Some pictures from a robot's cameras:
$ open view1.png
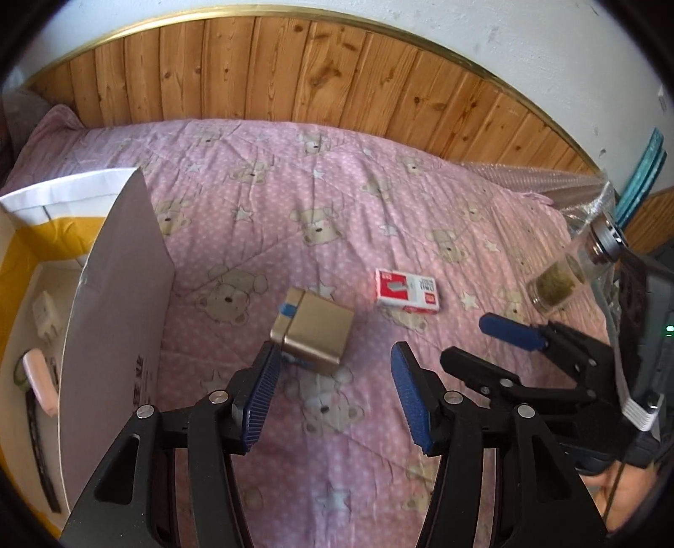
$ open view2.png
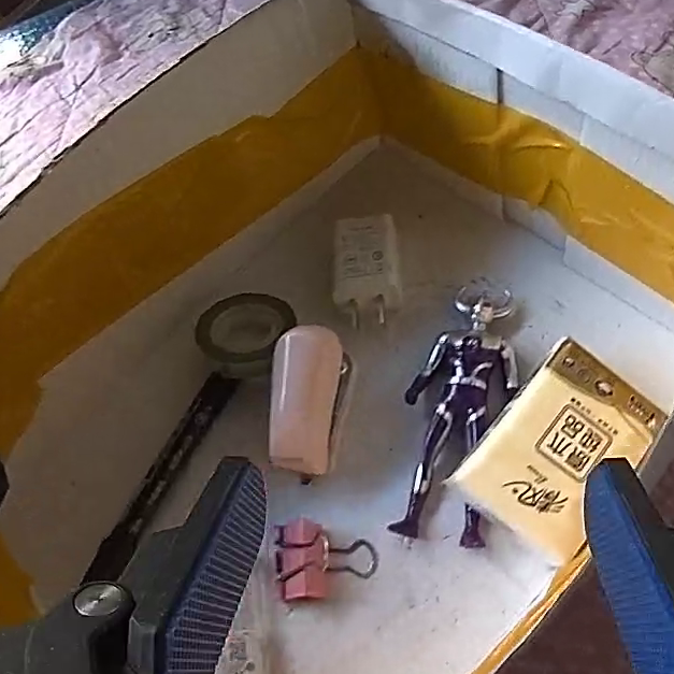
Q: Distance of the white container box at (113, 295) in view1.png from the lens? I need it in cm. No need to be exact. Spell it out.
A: Eleven centimetres
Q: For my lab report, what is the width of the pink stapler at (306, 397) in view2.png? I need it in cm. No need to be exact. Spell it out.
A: Three centimetres
